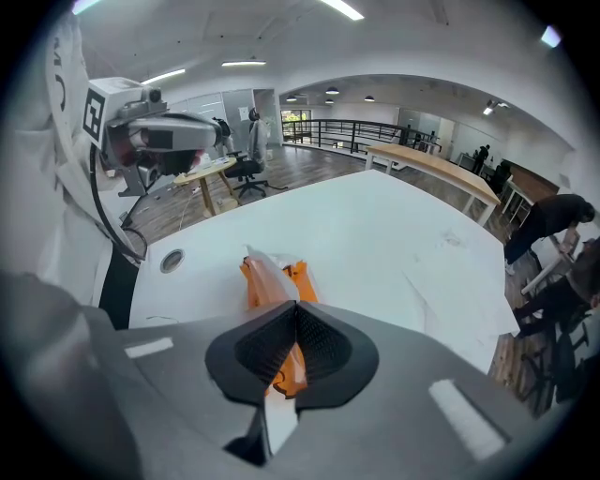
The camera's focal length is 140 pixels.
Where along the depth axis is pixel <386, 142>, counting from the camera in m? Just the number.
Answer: 3.14
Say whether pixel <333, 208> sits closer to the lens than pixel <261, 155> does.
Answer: yes
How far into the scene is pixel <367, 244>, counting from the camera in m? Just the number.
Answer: 0.25
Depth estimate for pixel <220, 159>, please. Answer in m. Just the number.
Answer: 1.17
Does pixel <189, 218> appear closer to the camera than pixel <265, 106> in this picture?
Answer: yes
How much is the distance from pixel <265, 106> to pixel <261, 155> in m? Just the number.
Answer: 4.03
